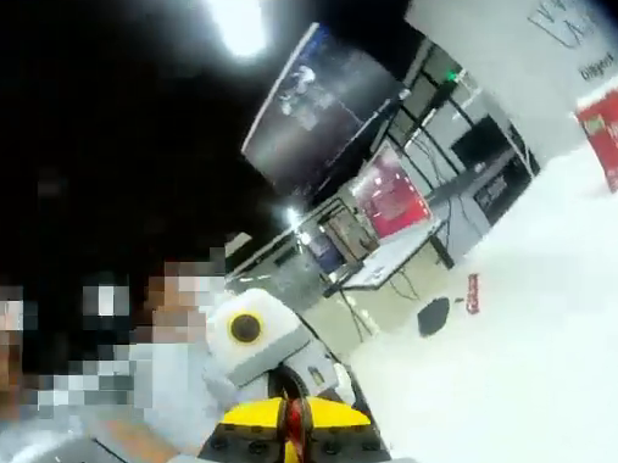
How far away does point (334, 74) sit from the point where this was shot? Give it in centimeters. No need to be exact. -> 62
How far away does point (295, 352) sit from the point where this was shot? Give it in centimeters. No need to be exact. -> 19
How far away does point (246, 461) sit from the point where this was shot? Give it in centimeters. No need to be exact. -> 5
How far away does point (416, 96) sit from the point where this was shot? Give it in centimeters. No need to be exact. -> 367
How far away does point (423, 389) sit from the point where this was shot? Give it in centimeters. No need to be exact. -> 28
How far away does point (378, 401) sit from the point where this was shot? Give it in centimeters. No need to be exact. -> 33
